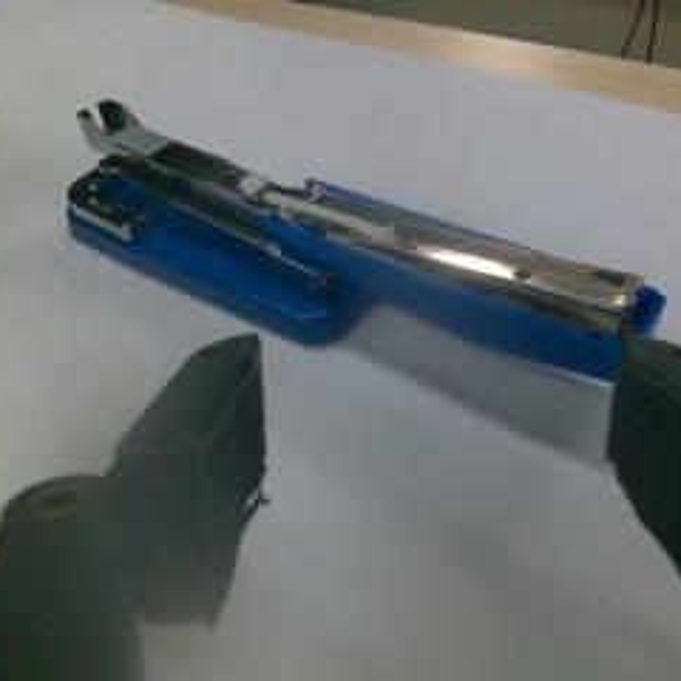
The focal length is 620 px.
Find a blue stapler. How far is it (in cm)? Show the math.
Pixel: (288, 253)
Edge pixels: (327, 342), (375, 199)
Span in pixels = sqrt((375 - 327)**2 + (342 - 199)**2) = 151 px
Real span ~ 4.5 cm
Distance = focal length * real span / span in pixels = 620 * 4.5 / 151 = 18.5 cm
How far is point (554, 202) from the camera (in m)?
0.236
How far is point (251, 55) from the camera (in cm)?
36.1
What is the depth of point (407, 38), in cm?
42.4
